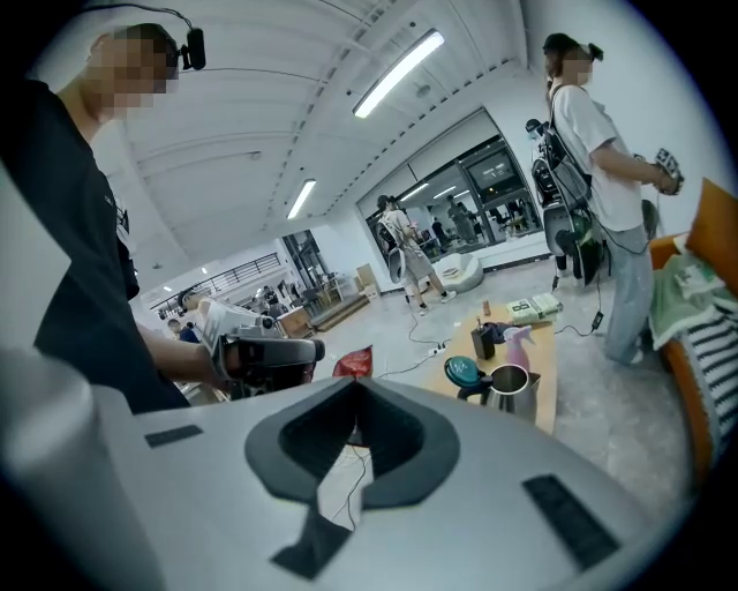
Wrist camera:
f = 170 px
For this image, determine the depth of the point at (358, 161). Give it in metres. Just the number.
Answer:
2.79
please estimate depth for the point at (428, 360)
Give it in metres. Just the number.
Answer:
1.48
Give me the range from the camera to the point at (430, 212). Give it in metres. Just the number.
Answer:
3.35
